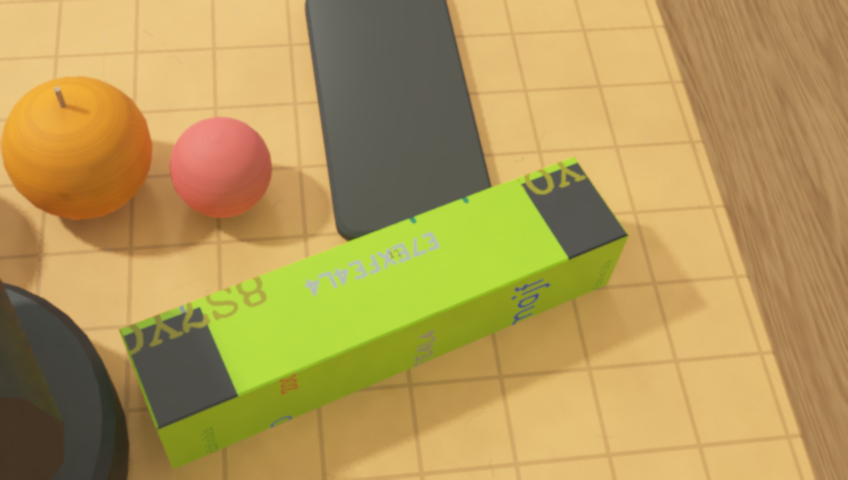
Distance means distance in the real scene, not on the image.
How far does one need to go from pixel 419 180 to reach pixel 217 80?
0.113m

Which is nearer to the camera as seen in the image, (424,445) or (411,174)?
(424,445)

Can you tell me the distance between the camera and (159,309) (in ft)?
1.391

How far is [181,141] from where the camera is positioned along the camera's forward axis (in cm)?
42.4

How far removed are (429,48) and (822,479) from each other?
966 mm

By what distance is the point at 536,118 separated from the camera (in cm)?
49.0

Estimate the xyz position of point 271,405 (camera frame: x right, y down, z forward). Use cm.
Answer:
(-5.7, 6.1, 38.2)

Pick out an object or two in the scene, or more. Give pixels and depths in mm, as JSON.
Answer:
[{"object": "ball", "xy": [220, 167], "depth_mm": 417}]

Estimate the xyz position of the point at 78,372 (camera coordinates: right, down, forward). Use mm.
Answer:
(-124, 48, 370)

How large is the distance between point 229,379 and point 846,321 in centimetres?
118.3

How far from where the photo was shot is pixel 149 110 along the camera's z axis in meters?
0.478

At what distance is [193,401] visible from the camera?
360mm

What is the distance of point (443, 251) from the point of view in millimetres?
399

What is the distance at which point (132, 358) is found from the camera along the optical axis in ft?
1.203

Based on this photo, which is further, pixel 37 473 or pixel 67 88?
pixel 67 88

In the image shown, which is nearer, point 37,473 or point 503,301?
point 37,473

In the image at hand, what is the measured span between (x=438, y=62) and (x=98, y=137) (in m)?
0.168

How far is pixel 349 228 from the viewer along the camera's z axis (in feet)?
1.447
